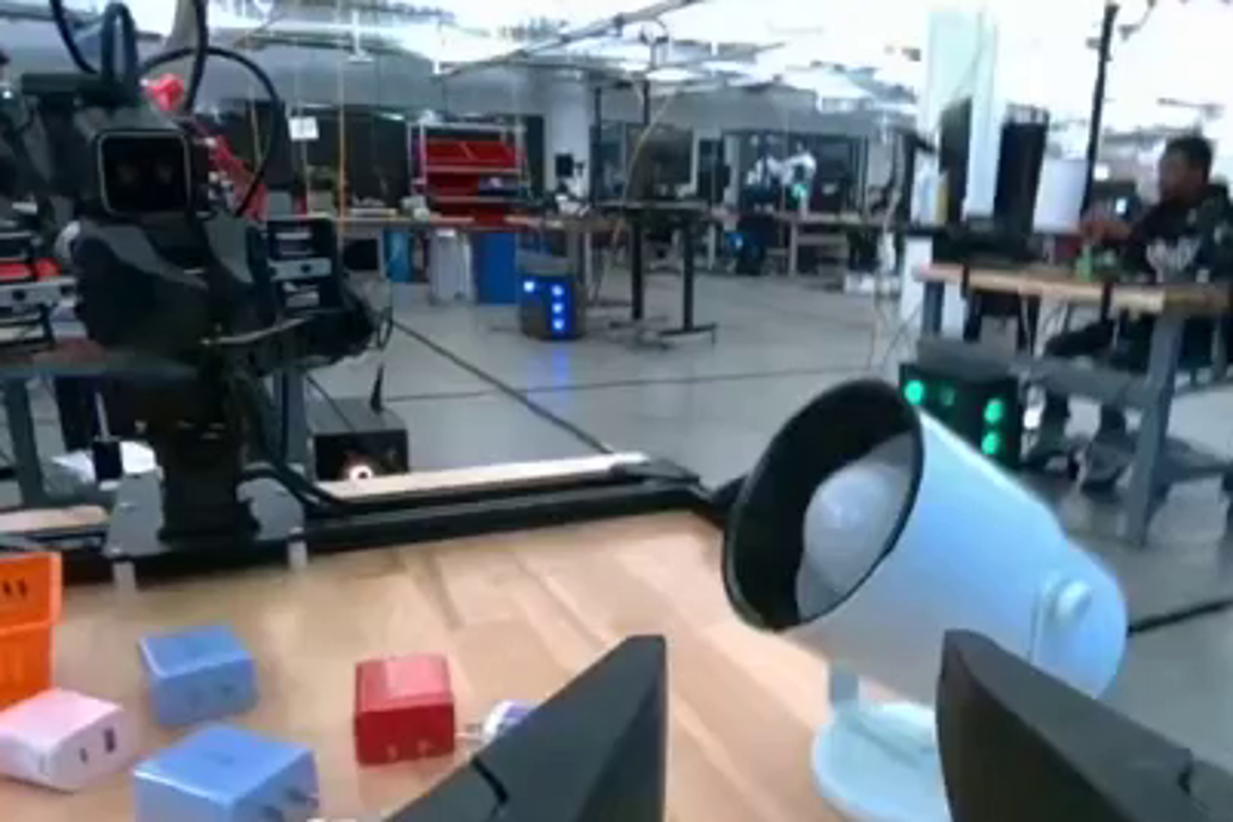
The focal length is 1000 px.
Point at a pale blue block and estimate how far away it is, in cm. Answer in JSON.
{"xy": [222, 789], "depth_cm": 39.4}
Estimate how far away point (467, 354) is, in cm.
509.1
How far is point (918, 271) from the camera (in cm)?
393.9
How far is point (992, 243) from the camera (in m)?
3.71
